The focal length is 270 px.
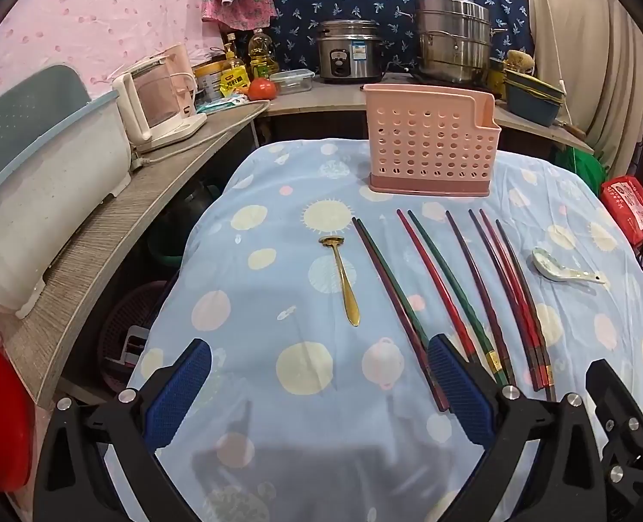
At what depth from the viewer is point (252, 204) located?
370 mm

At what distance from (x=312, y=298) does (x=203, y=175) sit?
0.546m

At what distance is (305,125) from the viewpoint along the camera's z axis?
0.768 meters

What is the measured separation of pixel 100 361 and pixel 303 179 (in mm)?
571

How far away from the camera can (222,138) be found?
1.480 ft

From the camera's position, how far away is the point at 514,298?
21.4 cm

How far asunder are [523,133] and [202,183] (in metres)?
0.974

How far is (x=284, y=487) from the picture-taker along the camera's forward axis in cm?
13.5

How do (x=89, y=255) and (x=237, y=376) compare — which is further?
(x=89, y=255)

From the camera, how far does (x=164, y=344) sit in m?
0.225

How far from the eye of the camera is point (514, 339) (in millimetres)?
188

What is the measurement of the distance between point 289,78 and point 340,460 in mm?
933

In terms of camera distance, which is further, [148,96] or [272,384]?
[148,96]

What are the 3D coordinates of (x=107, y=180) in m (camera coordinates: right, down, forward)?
(-0.351, -0.133, 0.316)

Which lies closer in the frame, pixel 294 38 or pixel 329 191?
pixel 329 191

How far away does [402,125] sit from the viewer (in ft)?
0.938

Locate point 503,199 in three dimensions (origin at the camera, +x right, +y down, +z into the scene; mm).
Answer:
(269, -90, 317)

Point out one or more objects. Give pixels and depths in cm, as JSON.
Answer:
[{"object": "counter", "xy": [153, 170], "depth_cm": 39.6}]
